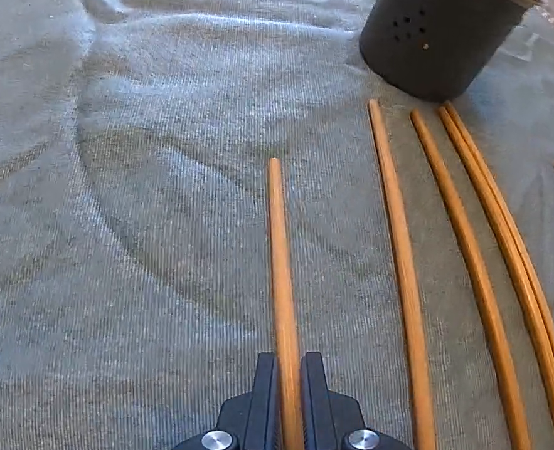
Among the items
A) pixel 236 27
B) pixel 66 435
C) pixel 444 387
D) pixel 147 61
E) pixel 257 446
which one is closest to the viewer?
pixel 257 446

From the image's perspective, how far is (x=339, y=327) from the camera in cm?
13.8

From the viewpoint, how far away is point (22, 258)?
0.13 meters

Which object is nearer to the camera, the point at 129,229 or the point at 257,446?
the point at 257,446

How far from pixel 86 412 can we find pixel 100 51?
18.0cm

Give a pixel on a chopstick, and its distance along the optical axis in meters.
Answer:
[280, 248], 0.147 meters

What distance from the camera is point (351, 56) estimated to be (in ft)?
0.70

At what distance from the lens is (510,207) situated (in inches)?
7.17

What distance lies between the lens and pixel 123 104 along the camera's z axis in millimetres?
168

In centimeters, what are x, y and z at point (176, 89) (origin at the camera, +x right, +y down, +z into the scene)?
(-4.9, -6.7, 17.8)

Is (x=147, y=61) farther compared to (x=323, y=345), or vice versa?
(x=147, y=61)

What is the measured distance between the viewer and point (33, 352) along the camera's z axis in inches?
4.46

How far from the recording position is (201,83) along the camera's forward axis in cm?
18.2

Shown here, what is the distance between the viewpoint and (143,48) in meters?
0.19

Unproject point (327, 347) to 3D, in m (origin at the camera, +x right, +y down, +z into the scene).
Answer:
(0.018, 0.044, 0.133)

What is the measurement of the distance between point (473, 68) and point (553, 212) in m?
0.10

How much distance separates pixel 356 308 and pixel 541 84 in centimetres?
27.3

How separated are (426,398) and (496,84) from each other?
0.748 ft

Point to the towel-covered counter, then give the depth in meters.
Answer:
(42, 222), 0.136 meters
